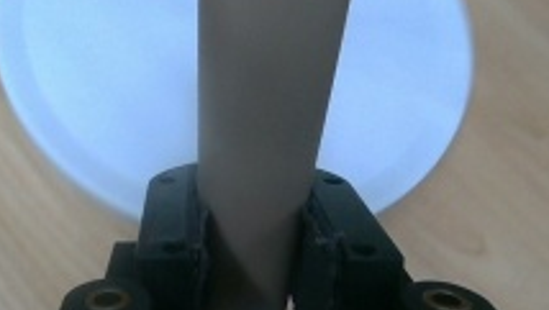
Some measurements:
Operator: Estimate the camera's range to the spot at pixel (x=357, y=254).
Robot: Maybe 7.9 centimetres.
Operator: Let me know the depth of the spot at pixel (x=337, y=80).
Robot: Roughly 24.7 centimetres from the viewpoint.
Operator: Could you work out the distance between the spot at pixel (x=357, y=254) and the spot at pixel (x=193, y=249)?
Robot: approx 2.3 centimetres
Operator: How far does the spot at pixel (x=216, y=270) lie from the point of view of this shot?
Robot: I'd estimate 9.2 centimetres.
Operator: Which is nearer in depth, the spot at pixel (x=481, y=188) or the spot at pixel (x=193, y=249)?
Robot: The spot at pixel (x=193, y=249) is the nearer one.
